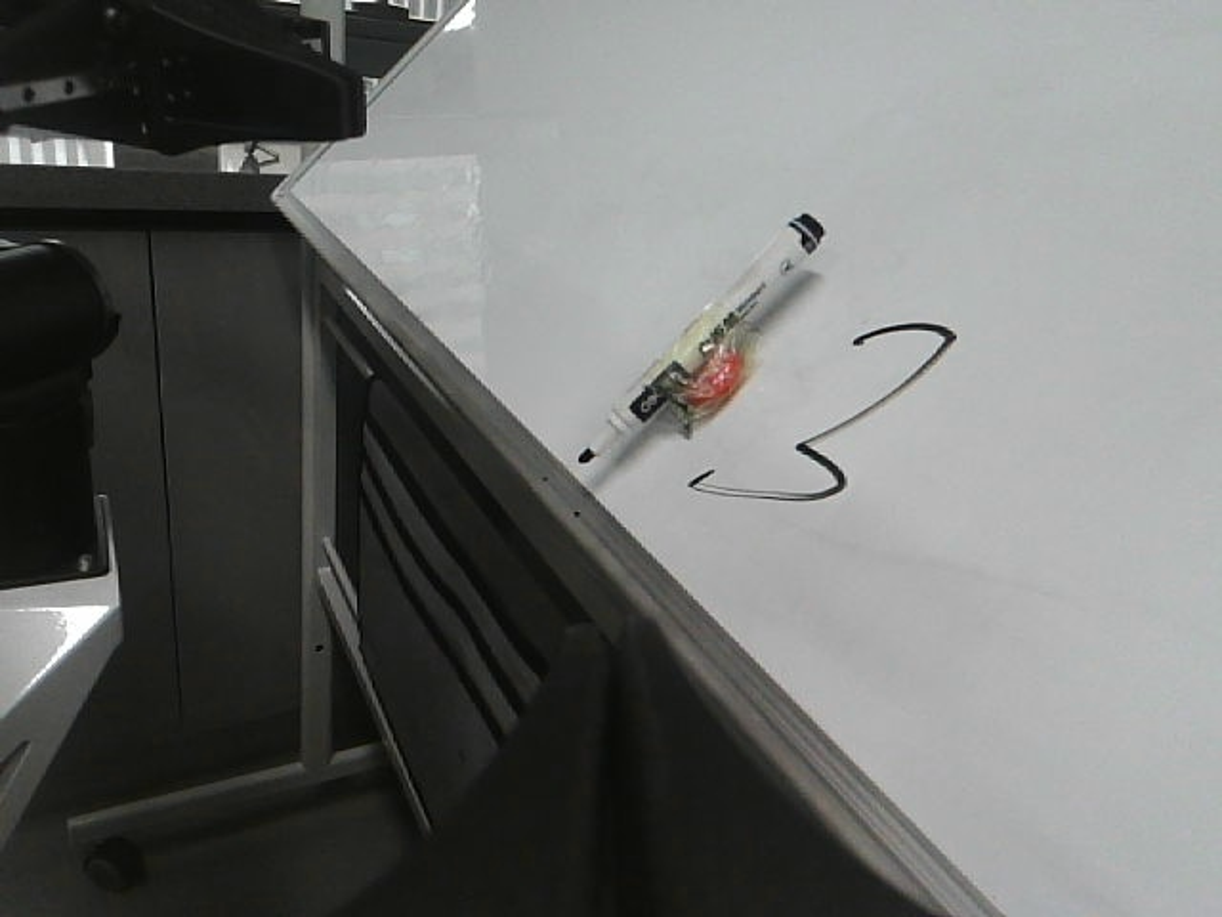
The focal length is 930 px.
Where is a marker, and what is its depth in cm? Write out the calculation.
Location: (795, 243)
Opposite edges: (581, 463), (816, 220)
Size in the image = sqrt((816 - 581)^2 + (463 - 220)^2) = 338 px
Actual size: about 13.7 cm
Depth = focal length * actual size / size in the image = 930 * 13.7 / 338 = 37.7 cm
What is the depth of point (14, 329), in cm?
41.4
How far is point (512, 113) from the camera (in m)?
0.67
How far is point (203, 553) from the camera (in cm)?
113.9
